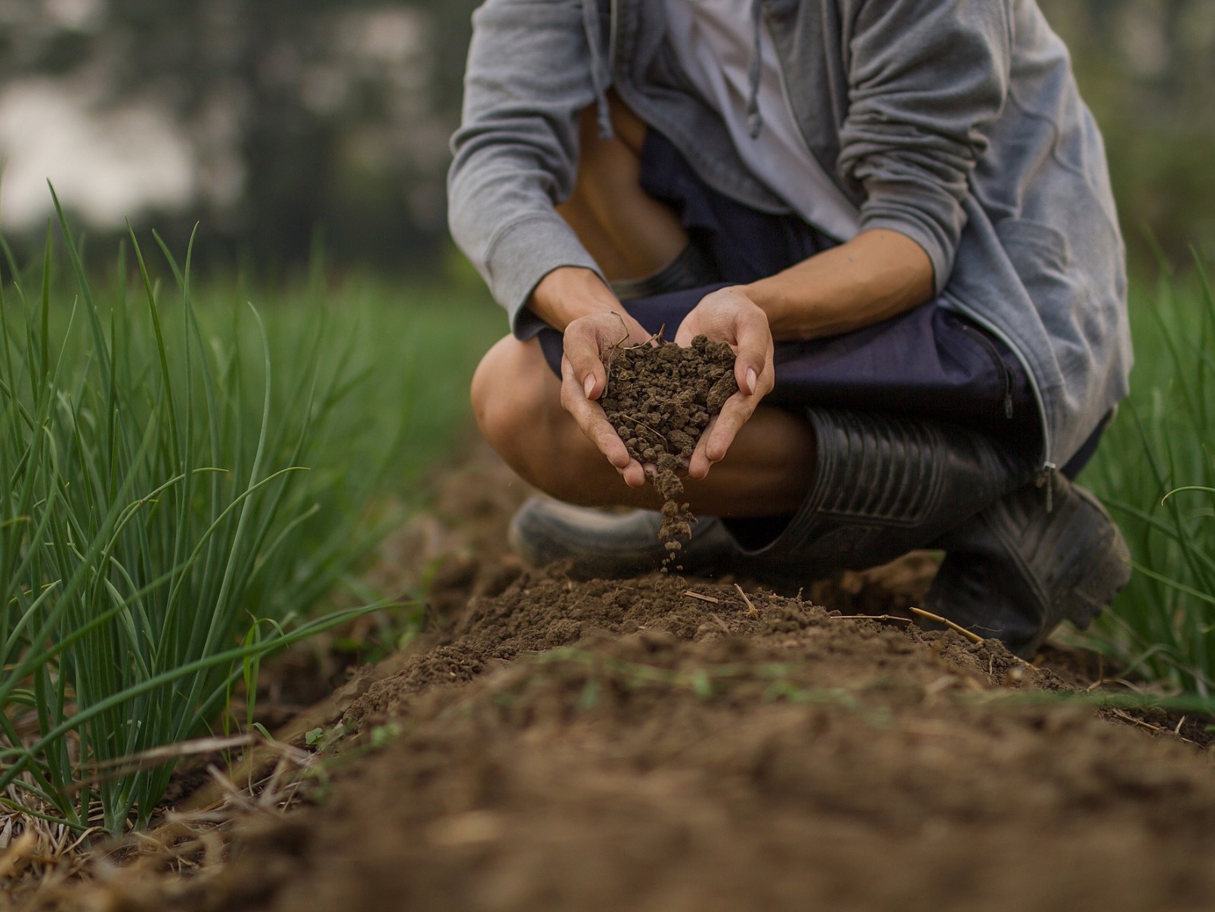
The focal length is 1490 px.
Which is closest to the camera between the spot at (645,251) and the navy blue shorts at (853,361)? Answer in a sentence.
In the comparison between the spot at (645,251) and the navy blue shorts at (853,361), the closer to the camera is the navy blue shorts at (853,361).
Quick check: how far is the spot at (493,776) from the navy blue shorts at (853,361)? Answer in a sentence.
The direct distance between the spot at (493,776) and the navy blue shorts at (853,361) works out to 62.8 centimeters.
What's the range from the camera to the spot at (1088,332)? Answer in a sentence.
The spot at (1088,332) sits 133.1 centimeters from the camera.
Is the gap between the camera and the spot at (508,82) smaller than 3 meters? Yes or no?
yes
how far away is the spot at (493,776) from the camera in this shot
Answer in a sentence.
The spot at (493,776) lies at roughly 76.3 centimeters from the camera.
